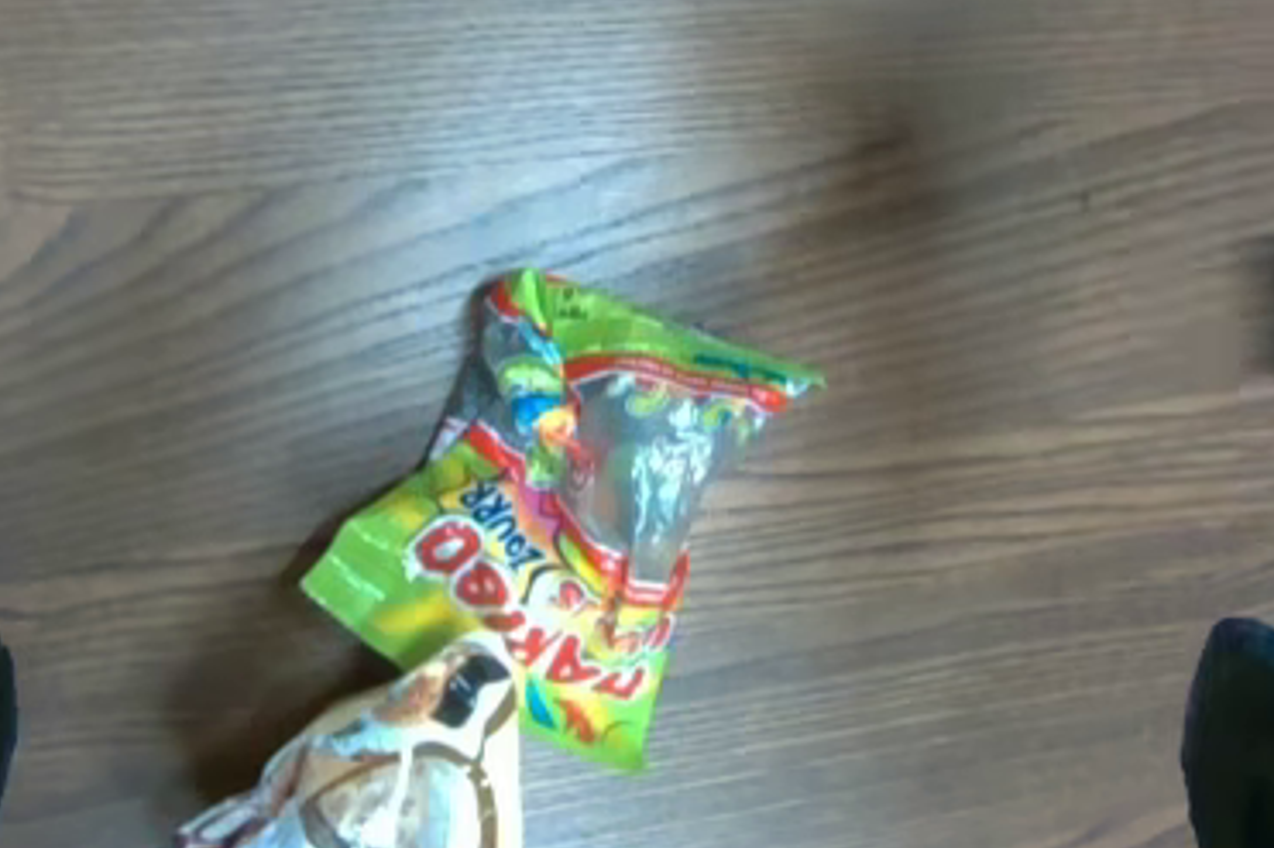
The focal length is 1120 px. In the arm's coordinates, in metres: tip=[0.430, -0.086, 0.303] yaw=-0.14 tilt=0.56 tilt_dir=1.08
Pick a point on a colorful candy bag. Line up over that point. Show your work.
Colorful candy bag: at (523, 540)
Spot straight below the gripper: (398, 432)
Gap right in the picture ≈ 0.039 m
Gap up in the picture ≈ -0.033 m
Picture right, in the arm's axes = (cos(yaw), sin(yaw)) = (cos(-0.14), sin(-0.14)) = (0.990, -0.140)
Picture up, in the arm's axes = (-sin(yaw), cos(yaw)) = (0.140, 0.990)
Move = gap right × picture right + gap up × picture up = 0.039 × (0.990, -0.140) + (-0.033) × (0.140, 0.990) = (0.034, -0.038) m
Goal = tip + move = (0.430, -0.086) + (0.034, -0.038) = (0.464, -0.124) m
Length of the move = √(0.034² + (-0.038)²) = 0.051 m
Lined up to begin with (within 0.02 m)? 0.051 ≥ 0.02, so no
